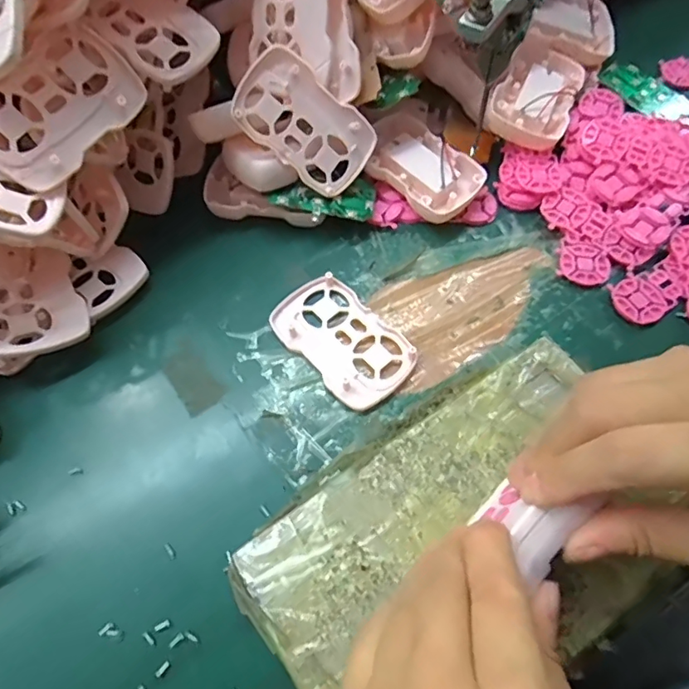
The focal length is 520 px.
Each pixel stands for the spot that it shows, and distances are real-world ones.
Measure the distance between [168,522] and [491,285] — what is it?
0.238m

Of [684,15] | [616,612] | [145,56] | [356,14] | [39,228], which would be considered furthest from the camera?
[684,15]

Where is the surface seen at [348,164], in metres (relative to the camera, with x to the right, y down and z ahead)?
(0.003, -0.119, 0.341)

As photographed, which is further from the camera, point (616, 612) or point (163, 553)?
point (163, 553)

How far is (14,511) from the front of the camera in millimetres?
270

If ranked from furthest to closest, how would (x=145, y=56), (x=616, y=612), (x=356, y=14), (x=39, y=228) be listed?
(x=356, y=14) > (x=145, y=56) > (x=39, y=228) > (x=616, y=612)

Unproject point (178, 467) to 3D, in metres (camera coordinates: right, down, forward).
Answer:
(-0.091, 0.067, 0.281)

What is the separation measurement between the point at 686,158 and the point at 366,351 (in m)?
0.258

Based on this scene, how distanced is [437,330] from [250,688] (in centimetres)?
21.1

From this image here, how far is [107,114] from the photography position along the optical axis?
280 mm

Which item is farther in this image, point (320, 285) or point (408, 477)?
point (320, 285)

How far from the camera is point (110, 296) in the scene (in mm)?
324

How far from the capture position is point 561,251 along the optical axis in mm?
344

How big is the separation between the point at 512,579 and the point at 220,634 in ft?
0.489

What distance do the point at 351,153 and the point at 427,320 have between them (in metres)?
0.121

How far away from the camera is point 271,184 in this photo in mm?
333

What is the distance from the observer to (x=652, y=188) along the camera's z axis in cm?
35.3

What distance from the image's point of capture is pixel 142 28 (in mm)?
293

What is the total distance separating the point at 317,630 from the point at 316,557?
2.9 cm

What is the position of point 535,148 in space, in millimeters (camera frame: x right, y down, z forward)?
(133, -137, 362)

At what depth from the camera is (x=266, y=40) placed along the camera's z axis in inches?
12.72

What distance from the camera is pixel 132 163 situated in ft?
1.183

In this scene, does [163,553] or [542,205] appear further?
[542,205]
